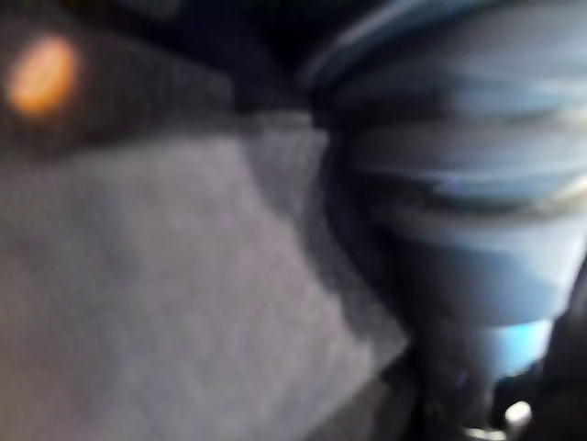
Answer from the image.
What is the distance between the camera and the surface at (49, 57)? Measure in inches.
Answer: 3.5
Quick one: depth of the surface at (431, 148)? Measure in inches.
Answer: 2.4
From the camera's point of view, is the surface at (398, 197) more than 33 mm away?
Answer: Yes
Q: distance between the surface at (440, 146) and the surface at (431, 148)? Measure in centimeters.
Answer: 0.2
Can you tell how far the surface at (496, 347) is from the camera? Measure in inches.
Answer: 3.0
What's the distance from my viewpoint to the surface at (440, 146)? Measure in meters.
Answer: 0.061
